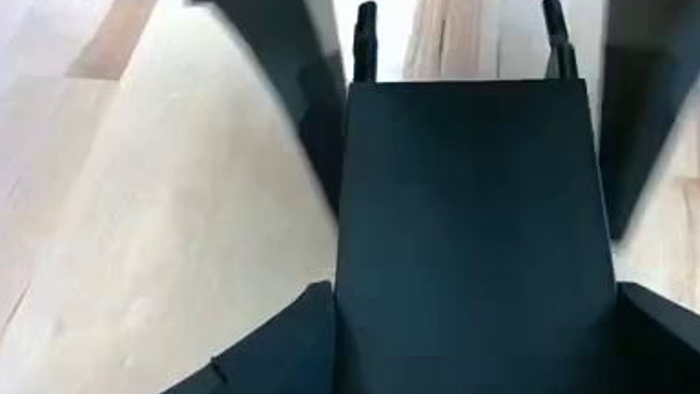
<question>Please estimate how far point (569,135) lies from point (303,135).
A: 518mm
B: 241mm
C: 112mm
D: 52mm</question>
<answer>D</answer>
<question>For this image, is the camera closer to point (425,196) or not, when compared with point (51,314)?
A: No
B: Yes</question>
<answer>B</answer>
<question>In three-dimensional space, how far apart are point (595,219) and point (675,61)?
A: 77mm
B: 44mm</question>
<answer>B</answer>
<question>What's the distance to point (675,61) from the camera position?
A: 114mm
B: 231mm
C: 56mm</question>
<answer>A</answer>
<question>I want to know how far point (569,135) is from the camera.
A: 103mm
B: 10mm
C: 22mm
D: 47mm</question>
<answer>A</answer>
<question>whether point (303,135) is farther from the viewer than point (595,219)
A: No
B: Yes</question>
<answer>B</answer>
